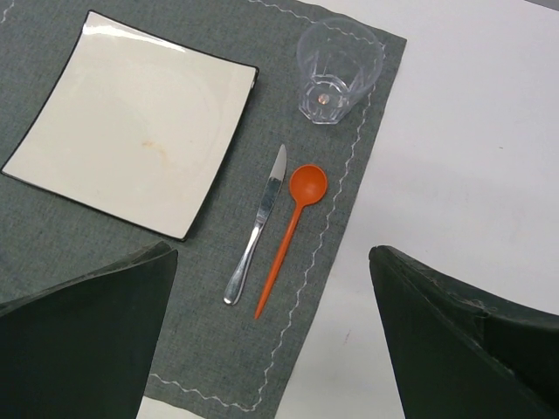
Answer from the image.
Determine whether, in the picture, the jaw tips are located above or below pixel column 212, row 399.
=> Above
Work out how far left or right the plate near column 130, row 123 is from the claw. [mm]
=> Left by 164 mm
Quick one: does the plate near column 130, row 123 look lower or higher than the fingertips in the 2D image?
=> Higher
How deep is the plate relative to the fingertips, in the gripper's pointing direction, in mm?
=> 237 mm
